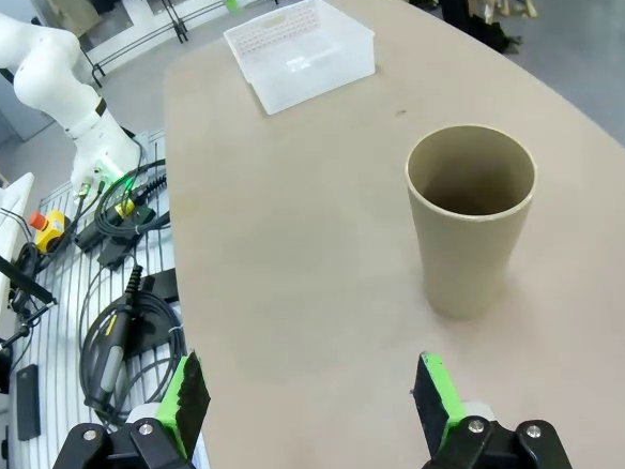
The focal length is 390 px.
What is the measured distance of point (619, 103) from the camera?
1.480m

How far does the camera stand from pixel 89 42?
3.067 m

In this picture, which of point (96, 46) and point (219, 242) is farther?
point (96, 46)

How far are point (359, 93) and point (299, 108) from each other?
0.097 metres

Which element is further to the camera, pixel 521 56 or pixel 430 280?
pixel 521 56

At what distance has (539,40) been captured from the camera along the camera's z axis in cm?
193.8

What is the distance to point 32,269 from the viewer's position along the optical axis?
70.2 cm

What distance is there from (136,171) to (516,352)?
2.729ft

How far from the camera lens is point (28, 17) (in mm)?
2400

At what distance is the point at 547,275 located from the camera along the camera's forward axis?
330mm

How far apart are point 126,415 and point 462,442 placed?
0.579 m

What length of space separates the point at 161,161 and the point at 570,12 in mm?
3008

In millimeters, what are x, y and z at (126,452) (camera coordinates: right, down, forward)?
(-49, 58, 84)

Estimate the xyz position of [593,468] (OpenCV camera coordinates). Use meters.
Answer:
(0.233, 0.189, 0.216)

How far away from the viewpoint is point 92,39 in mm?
3058

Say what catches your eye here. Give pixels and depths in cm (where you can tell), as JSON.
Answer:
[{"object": "tan cup", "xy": [468, 226], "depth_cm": 21.4}, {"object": "basket", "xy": [300, 49]}]

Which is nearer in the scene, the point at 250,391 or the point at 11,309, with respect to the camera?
the point at 250,391

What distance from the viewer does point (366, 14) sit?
765 millimetres
